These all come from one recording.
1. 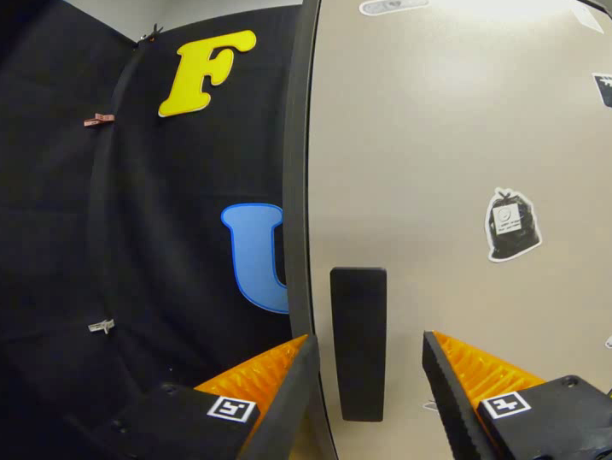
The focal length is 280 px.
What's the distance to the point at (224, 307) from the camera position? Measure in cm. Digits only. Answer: 72.2
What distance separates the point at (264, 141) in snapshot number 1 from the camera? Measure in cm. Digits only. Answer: 68.7
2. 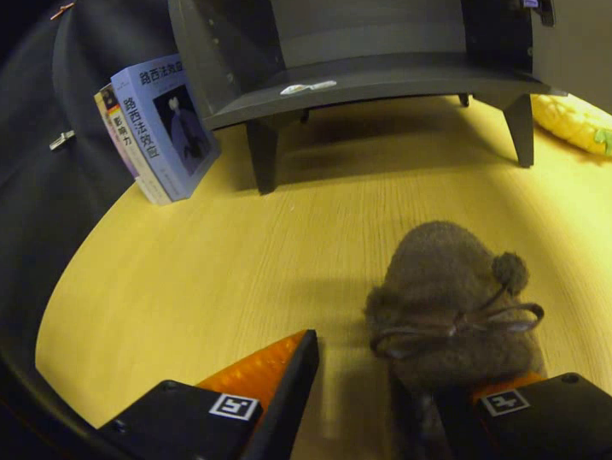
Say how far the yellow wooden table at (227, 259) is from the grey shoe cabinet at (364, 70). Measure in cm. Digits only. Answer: 28.2
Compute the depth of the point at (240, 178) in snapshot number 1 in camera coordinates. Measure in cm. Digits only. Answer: 70.0
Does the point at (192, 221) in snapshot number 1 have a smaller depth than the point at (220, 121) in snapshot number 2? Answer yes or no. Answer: No.
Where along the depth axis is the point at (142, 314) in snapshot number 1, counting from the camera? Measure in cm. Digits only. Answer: 76.0
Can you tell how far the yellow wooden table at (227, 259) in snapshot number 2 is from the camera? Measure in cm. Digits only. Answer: 28.8
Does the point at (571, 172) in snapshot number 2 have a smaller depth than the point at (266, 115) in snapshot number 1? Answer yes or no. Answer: Yes.
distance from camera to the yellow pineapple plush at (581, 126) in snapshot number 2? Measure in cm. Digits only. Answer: 20.9
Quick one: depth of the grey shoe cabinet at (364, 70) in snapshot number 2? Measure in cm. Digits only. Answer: 26.7
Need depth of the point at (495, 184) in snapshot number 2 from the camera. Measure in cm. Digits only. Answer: 24.4
